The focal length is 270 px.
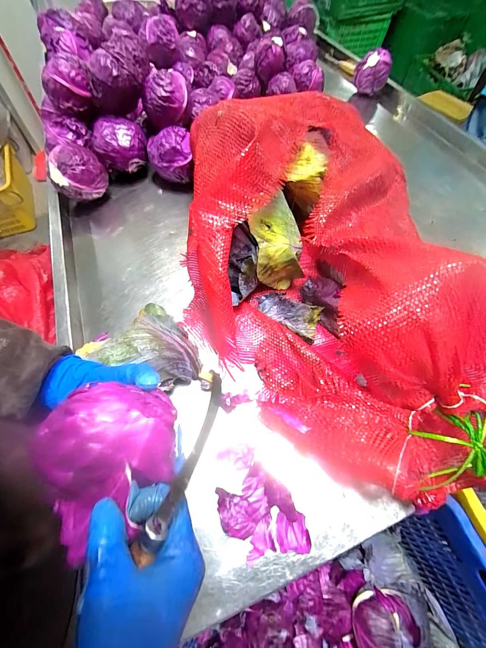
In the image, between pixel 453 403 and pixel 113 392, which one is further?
pixel 453 403

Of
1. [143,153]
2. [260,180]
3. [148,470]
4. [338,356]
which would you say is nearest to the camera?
[148,470]

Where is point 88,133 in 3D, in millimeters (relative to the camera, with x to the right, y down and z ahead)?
(-377, -463, 662)

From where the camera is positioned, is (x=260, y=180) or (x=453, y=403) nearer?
(x=453, y=403)

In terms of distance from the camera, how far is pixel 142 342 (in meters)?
0.39

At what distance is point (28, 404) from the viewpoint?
0.28 m

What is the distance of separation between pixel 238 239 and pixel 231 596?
1.503ft

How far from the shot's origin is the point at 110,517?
18.3 cm

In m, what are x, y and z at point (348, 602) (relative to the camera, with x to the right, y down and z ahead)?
(0.217, 0.573, 0.561)

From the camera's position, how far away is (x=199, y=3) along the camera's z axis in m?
1.26

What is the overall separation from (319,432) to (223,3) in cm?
201.1

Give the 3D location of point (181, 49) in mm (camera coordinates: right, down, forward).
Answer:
(-221, -988, 979)

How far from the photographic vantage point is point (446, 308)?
12.31 inches

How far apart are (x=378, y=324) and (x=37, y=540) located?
392 millimetres

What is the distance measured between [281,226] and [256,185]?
0.312 feet

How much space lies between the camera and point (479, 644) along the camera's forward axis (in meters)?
0.59

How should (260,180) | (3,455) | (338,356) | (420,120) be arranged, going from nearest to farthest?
(3,455) < (260,180) < (338,356) < (420,120)

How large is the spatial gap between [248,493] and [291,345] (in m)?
0.21

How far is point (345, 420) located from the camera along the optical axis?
0.36m

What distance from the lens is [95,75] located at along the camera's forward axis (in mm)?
613

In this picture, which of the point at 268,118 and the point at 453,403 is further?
the point at 268,118

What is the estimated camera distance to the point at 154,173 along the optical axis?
2.273ft

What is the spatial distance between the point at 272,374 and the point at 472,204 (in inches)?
31.16
